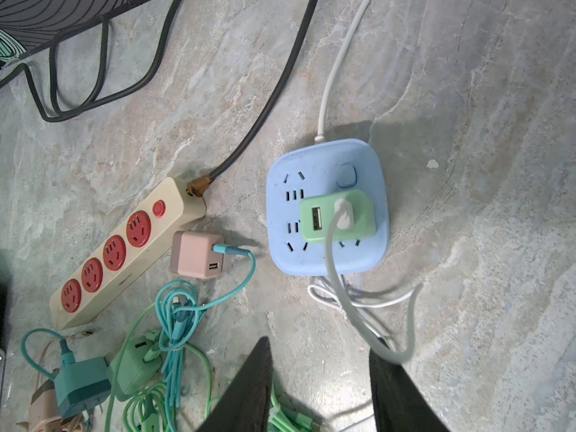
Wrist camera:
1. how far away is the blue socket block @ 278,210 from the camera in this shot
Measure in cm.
roughly 20.7 cm
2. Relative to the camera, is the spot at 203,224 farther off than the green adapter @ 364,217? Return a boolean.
true
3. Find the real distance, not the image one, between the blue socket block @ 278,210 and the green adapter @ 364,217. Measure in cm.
roughly 8.3 cm
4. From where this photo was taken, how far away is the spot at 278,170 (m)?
roughly 0.212 m
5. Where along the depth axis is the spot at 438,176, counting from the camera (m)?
roughly 0.182 m
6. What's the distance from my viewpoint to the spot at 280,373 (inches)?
roughly 9.0 in
